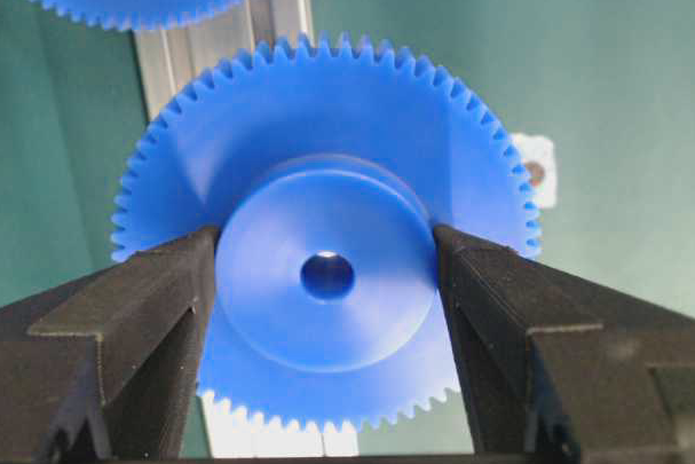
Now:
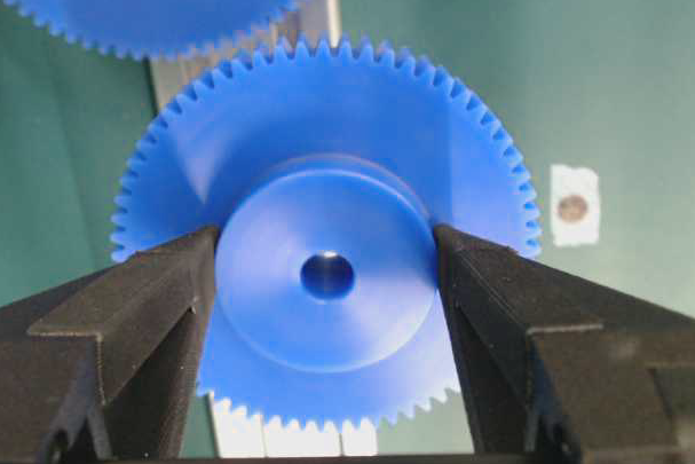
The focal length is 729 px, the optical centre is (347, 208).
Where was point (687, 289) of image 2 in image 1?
[640, 251]
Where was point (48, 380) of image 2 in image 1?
on the gripper
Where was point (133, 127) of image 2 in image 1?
[121, 101]
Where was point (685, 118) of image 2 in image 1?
[632, 89]
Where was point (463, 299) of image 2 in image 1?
on the gripper
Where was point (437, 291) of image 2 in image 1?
moved
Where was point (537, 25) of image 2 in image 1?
[493, 3]
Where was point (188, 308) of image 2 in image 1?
on the gripper
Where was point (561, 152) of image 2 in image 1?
[520, 122]
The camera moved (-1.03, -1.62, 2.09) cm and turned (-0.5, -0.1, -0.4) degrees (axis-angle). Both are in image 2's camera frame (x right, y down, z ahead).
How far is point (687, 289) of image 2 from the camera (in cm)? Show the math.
Match in image 1: (640, 251)
Lens distortion: small
With the camera's turn undone = (640, 251) rotated by (0.5, 0.1, 0.4) degrees = (641, 247)
Disparity in x = 641 − 687 = -46 px
Pixels from centre = 641 − 347 = 294 px
Depth = (focal length × move right − pixels from centre × move ahead) ÷ disparity = (729 × (-1.03) − 294 × 2.09) ÷ (-46) = (-750.87 − 614.46) ÷ (-46) = -1365.33 ÷ (-46) = 29.7 cm
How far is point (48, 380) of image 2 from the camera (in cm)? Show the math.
Match in image 1: it moves with the camera, so can't triangulate
Depth by eye ≈ 8.8 cm
